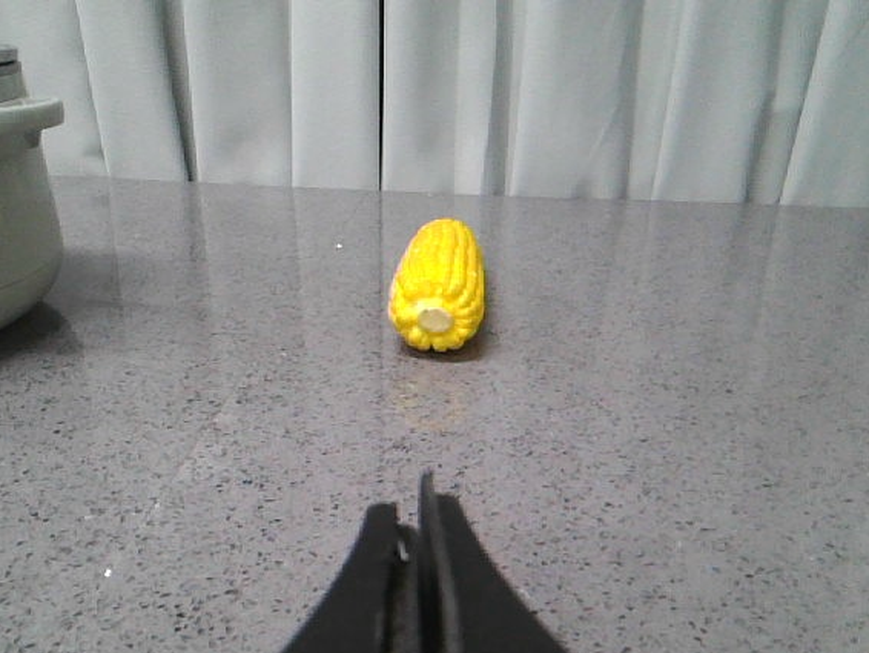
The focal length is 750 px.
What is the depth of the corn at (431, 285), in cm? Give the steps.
True span ≈ 4.9 cm
Opposite edges: (392, 285), (484, 285)
Apparent span = 484 - 392 = 92 px
Depth = focal length · true span / apparent span = 750 · 4.9 / 92 = 39.9 cm
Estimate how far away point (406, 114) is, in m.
0.730
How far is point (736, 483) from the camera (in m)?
0.296
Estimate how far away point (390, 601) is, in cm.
8.4
